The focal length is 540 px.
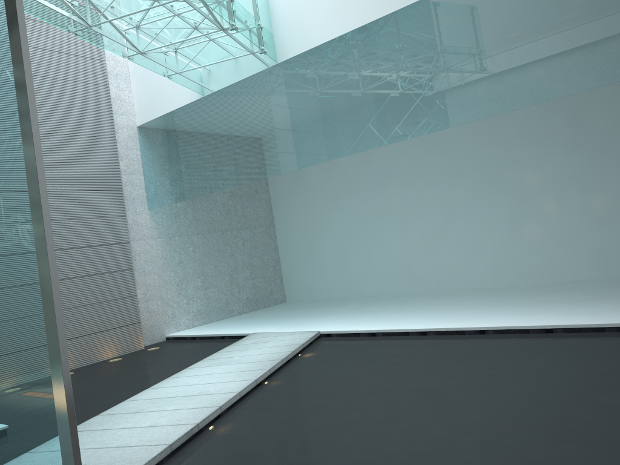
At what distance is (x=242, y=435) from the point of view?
268cm

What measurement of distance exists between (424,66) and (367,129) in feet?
2.34

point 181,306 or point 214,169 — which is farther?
point 181,306

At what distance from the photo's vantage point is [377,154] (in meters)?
7.30

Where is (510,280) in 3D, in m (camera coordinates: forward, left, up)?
(6.28, -2.35, -0.77)

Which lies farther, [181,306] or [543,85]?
[181,306]

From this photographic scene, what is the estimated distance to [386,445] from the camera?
227 centimetres

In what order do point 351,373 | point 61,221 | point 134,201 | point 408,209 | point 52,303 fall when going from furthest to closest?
point 408,209 → point 134,201 → point 61,221 → point 351,373 → point 52,303

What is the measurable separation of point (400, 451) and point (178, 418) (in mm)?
1330

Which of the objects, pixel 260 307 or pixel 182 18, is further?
pixel 260 307

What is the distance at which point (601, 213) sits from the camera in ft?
18.6

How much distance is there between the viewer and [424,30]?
433 centimetres

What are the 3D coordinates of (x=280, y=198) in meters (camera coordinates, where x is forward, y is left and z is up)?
(8.42, 0.46, 0.24)

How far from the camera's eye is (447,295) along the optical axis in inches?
248

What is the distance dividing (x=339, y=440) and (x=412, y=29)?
3294 millimetres

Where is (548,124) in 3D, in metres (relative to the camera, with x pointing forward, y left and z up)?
(5.94, -2.64, 0.99)

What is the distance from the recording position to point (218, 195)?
7689mm

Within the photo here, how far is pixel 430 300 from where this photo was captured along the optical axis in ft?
20.1

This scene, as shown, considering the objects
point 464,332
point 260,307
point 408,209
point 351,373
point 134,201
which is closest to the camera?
point 351,373

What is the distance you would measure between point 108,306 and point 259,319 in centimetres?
184

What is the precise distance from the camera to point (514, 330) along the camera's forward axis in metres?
4.00

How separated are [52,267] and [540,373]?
2506 millimetres

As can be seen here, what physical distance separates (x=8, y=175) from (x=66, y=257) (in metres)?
3.75
